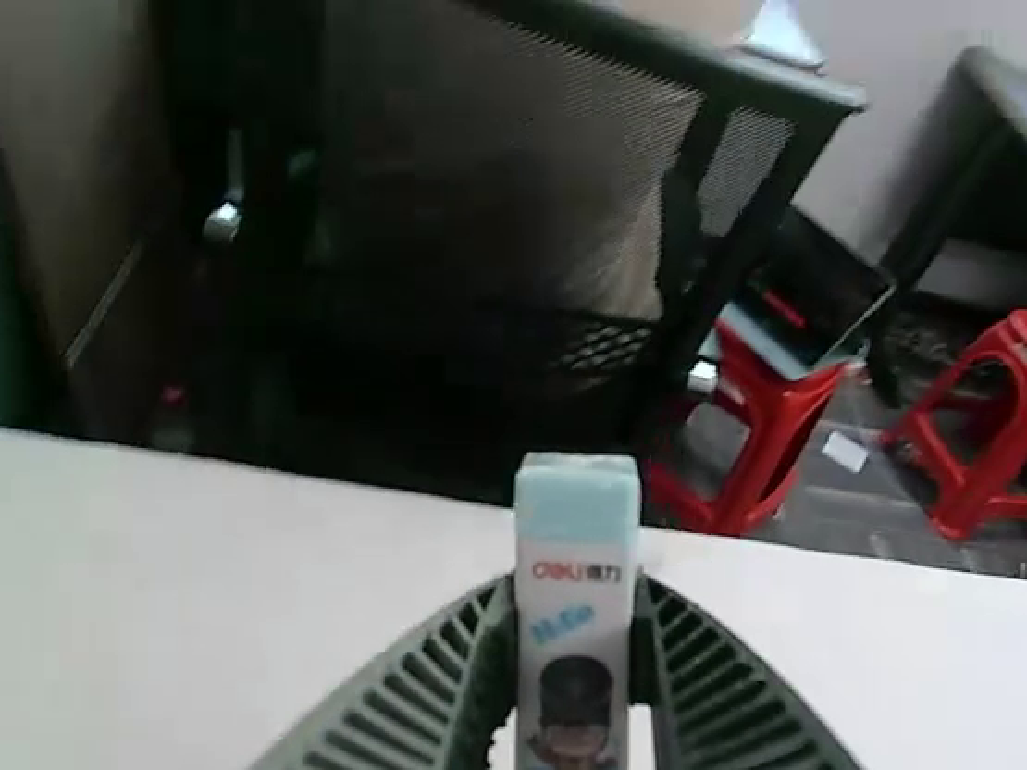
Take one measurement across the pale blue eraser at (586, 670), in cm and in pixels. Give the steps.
True span ~ 1.6 cm
Opposite edges: (517, 670), (628, 670)
Span in pixels = 628 - 517 = 111 px
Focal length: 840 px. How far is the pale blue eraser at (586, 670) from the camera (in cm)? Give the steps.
Distance from the camera = focal length * true span / span in pixels = 840 * 1.6 / 111 = 12.1 cm
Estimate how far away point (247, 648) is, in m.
0.416
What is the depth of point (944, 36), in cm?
205.0
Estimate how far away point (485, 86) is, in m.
0.590
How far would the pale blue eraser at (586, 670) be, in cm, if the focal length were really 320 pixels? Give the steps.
Distance from the camera = focal length * true span / span in pixels = 320 * 1.6 / 111 = 4.6 cm
